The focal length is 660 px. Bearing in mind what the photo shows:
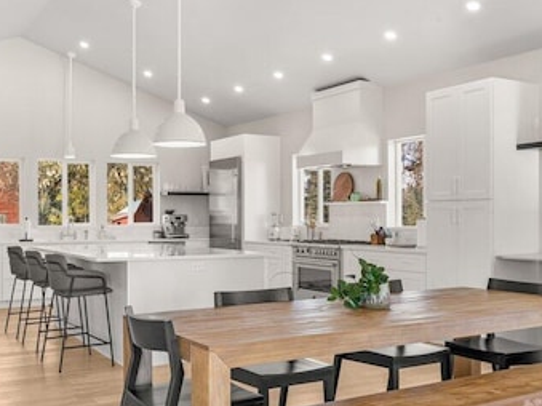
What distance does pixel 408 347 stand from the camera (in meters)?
3.77

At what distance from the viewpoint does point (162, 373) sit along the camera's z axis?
16.6 feet

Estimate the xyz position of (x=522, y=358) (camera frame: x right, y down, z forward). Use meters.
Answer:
(1.35, 0.85, 3.69)

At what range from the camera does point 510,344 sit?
3.97 m

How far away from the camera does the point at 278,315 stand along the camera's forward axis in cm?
311

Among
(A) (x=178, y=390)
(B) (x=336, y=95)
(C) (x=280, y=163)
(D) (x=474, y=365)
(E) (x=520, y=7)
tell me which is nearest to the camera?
(A) (x=178, y=390)

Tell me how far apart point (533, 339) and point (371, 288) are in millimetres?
3071

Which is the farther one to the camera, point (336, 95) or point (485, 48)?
point (336, 95)

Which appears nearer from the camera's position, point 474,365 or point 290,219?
point 474,365

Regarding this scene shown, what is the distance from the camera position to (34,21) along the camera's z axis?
8.24 m

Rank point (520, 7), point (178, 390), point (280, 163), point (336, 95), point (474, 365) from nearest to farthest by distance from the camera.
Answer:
point (178, 390), point (474, 365), point (520, 7), point (336, 95), point (280, 163)

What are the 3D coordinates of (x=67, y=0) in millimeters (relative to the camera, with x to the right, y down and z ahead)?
(-2306, -2293, 7373)

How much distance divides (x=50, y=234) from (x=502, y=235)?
607 centimetres

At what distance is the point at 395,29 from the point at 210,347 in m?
4.55

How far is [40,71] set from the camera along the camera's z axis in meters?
9.12

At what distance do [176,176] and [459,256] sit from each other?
5.28 metres

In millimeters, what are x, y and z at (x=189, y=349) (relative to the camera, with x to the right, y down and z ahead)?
(-324, 579, 2572)

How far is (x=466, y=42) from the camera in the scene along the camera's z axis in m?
6.13

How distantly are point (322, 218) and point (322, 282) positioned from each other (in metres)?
1.33

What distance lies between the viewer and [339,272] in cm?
716

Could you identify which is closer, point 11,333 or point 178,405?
point 178,405

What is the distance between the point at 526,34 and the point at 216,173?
489 centimetres

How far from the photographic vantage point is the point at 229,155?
30.7 feet
